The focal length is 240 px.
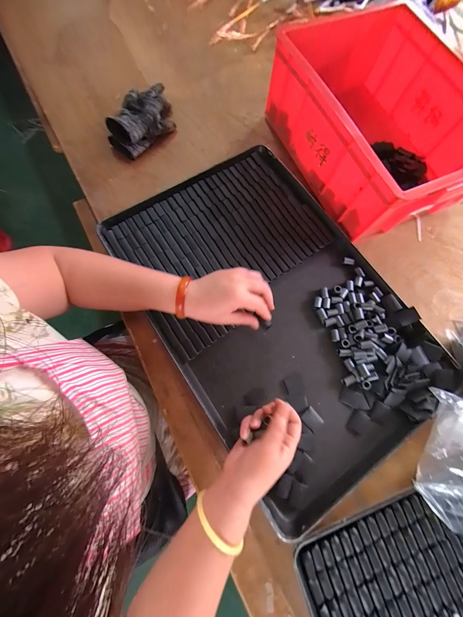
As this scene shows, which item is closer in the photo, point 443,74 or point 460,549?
point 460,549

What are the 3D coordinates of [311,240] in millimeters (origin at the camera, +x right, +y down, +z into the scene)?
(155, -132, 463)

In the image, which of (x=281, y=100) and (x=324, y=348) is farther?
(x=281, y=100)

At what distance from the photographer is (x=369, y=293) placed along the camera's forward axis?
451 mm

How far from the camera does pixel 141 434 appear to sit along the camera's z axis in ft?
1.172

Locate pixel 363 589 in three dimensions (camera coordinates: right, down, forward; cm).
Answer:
(17.8, 38.1, 33.2)

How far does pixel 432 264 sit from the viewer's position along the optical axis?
0.489 meters

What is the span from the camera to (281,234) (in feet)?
1.497

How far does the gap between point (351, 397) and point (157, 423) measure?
0.358m

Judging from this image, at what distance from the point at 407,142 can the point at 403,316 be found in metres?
0.422

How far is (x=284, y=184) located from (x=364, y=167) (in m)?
0.162

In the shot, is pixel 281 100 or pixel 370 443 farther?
pixel 281 100

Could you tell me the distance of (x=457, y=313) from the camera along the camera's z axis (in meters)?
0.465

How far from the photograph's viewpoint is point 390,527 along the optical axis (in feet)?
1.160

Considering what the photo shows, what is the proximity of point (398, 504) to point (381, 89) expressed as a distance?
85.1 centimetres

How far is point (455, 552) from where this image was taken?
0.350m

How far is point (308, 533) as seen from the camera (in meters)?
0.337

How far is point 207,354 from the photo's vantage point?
40.9cm

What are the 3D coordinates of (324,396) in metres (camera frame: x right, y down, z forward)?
(0.157, 0.148, 0.406)

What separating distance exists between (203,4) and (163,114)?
448 millimetres

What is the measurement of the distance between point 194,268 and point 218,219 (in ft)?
0.370
